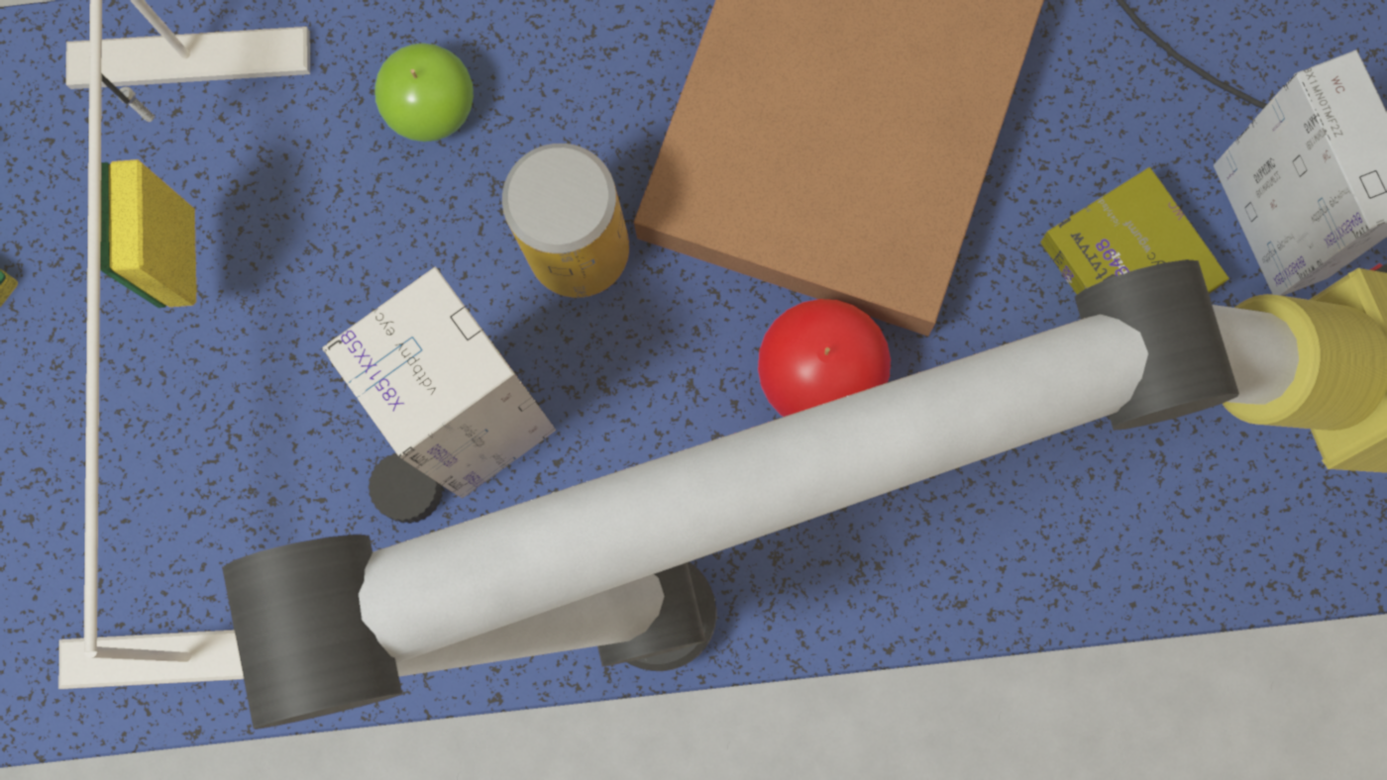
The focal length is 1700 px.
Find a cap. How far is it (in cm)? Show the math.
Pixel: (403, 491)
Opposite edges: (371, 471), (431, 513)
Apparent size = √((431 − 371)² + (513 − 471)²) = 73 px
Physical size ≈ 4.6 cm
Distance = focal length × physical size ÷ apparent size = 1700 × 4.6 ÷ 73 = 107.1 cm
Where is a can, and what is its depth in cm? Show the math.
Pixel: (567, 219)
Opposite edges: (515, 238), (618, 203)
Apparent size = √((618 − 515)² + (238 − 203)²) = 109 px
Physical size ≈ 6.3 cm
Distance = focal length × physical size ÷ apparent size = 1700 × 6.3 ÷ 109 = 98.3 cm
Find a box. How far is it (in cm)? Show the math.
Pixel: (439, 386)
Opposite edges: (381, 430), (494, 348)
Apparent size = √((494 − 381)² + (430 − 348)²) = 140 px
Physical size ≈ 7.2 cm
Distance = focal length × physical size ÷ apparent size = 1700 × 7.2 ÷ 140 = 87.4 cm
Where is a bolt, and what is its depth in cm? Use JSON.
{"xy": [137, 104], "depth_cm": 101.4}
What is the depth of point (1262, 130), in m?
0.999
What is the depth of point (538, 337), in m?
1.089
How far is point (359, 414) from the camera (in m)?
1.084
